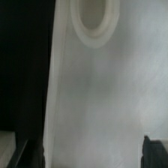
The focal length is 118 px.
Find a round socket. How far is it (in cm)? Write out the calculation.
Location: (94, 19)
Edge pixels: (73, 24), (116, 24)
Apparent span = 116 - 73 = 43 px
True span ~ 4.0 cm
Depth = focal length * true span / apparent span = 118 * 4.0 / 43 = 11.0 cm
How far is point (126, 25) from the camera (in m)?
0.108
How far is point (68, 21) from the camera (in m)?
0.107
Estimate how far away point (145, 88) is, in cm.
11.9
